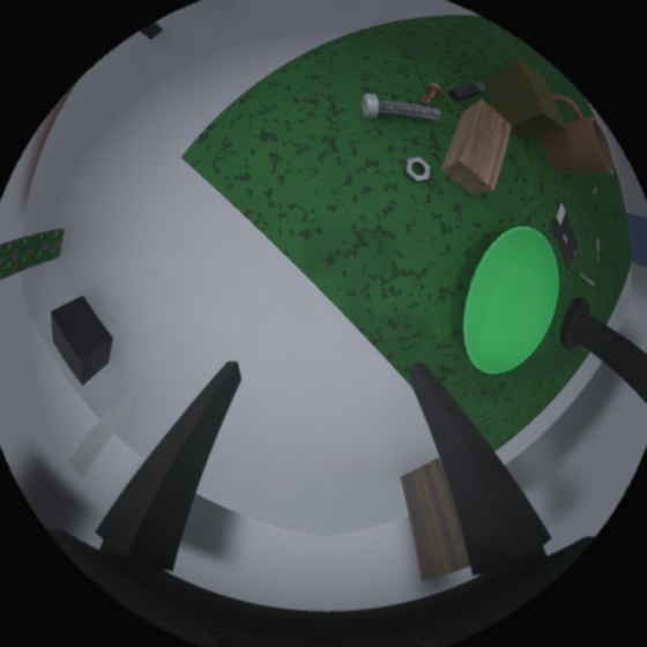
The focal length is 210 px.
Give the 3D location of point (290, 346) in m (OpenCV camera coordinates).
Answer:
(-0.195, 0.133, 1.257)

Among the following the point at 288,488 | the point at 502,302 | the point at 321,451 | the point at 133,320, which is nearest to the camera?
the point at 502,302

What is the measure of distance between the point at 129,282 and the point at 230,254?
2.960 ft

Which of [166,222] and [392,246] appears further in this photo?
[166,222]

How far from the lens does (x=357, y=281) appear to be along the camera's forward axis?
0.175 meters

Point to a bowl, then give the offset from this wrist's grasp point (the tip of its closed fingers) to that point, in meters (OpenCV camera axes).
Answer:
[511,300], offset (0.206, -0.050, 0.064)

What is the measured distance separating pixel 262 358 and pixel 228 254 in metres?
0.658

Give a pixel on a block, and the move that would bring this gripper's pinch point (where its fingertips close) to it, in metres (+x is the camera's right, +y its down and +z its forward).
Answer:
[474,151], offset (0.113, -0.155, -0.013)

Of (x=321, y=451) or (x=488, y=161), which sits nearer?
(x=488, y=161)

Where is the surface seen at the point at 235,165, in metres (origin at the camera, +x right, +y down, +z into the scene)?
(-0.074, -0.132, 0.135)

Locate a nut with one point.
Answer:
(419, 166)

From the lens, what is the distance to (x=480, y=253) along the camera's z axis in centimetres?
16.0

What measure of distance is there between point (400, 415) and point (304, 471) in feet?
3.957

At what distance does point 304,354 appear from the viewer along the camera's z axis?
4.193 feet

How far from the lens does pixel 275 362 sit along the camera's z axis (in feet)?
4.282

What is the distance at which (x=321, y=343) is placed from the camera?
1.248 m

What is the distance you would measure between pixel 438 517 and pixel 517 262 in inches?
94.15

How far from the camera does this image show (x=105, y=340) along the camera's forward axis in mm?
1186

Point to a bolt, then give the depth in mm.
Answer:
[395,108], 100 mm

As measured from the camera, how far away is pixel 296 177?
14.1cm

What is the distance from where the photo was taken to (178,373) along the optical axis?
138.0 cm
